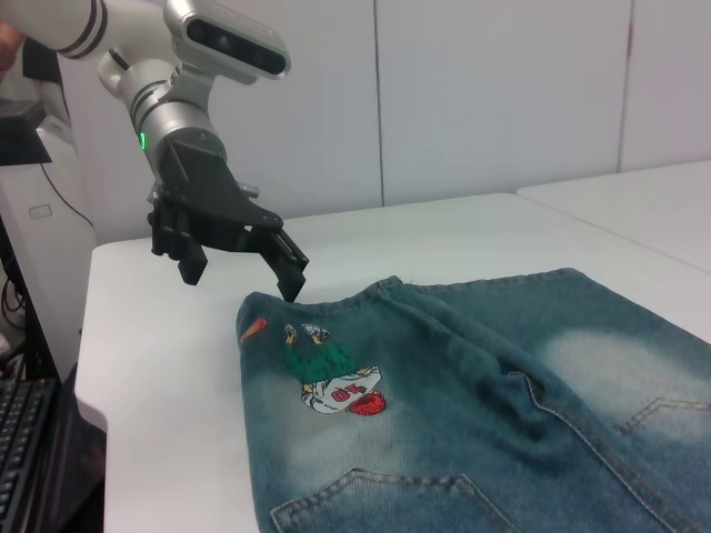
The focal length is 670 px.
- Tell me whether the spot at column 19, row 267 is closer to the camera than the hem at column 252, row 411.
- Nope
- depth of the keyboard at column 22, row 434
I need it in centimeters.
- The camera is 79.4 cm from the keyboard at column 22, row 434.
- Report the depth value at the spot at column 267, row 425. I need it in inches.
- Roughly 17.4 in.
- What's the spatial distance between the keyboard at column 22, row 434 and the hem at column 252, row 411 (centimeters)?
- About 47.8 cm apart.
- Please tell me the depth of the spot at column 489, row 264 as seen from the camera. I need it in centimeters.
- Maybe 73.1 cm.
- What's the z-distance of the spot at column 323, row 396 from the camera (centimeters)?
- That's 48.8 cm.
